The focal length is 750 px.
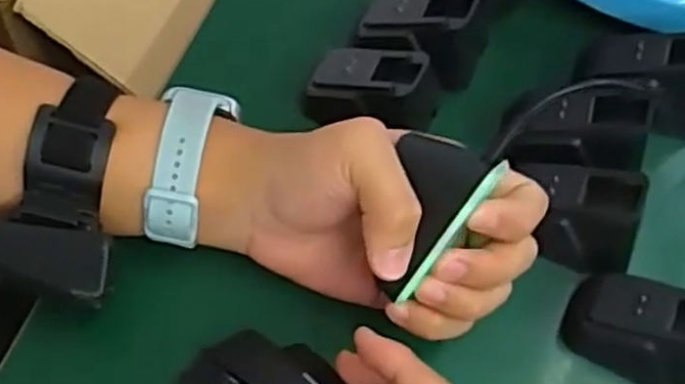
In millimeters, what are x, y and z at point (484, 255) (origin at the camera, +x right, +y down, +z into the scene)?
(58, 28, 318)

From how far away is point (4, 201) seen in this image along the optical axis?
0.335 m

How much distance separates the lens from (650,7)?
1.411 ft

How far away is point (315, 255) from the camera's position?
350 millimetres

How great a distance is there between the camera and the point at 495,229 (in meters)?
0.320

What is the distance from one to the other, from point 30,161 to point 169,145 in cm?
6.2

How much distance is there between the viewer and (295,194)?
32.2cm

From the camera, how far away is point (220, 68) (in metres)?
0.433

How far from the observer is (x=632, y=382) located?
1.169 feet

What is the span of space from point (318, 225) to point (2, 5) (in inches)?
9.49

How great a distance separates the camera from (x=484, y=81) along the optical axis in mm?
443

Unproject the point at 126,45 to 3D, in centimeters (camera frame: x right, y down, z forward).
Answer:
(-13.1, -8.6, 45.1)

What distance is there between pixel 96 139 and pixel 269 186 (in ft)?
0.267

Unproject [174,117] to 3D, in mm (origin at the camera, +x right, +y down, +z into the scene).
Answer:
(-79, -33, 349)

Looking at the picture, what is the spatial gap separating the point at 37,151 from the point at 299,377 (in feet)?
0.500

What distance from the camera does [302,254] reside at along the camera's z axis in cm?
35.0

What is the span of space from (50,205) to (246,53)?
0.512 feet
